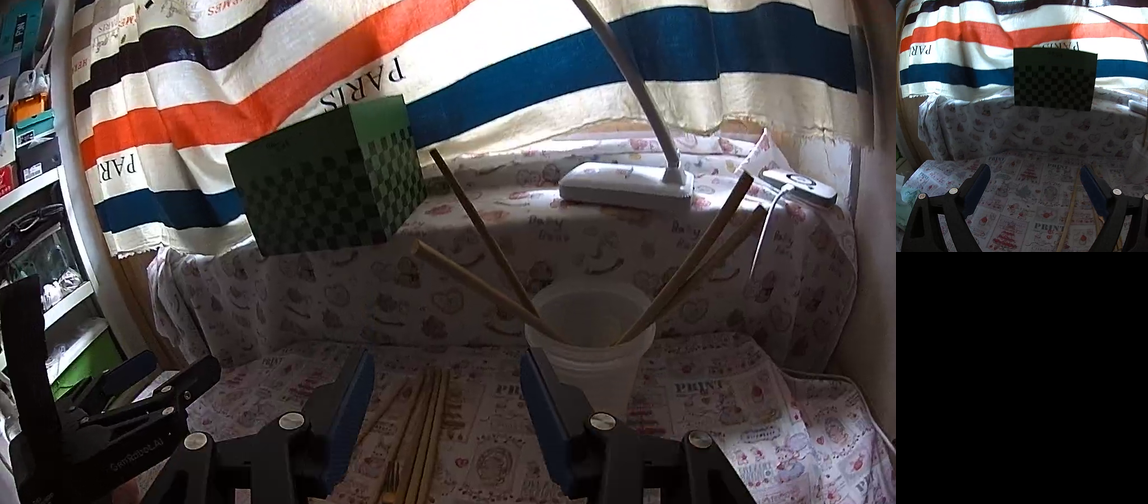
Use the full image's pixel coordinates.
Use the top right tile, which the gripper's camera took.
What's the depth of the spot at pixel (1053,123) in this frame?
303 millimeters.
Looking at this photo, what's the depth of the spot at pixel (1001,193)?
228 millimeters.
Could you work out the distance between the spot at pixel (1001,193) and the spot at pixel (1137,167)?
324 millimeters.
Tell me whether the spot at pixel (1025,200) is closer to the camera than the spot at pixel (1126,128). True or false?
True.
